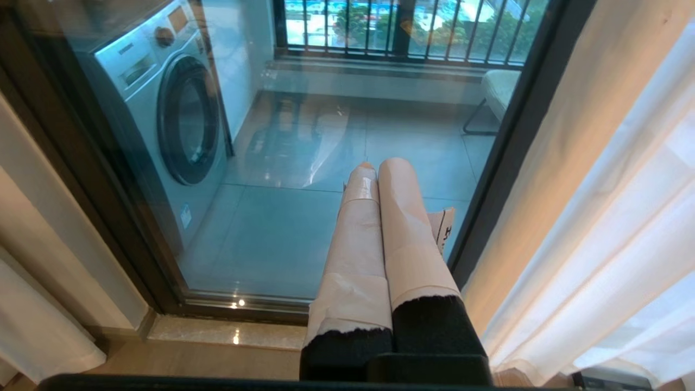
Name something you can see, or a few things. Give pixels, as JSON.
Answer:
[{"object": "stone sill", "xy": [218, 334]}, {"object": "washing machine", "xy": [163, 114]}]

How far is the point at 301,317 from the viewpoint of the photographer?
1.232 m

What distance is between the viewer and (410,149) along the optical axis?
0.757m
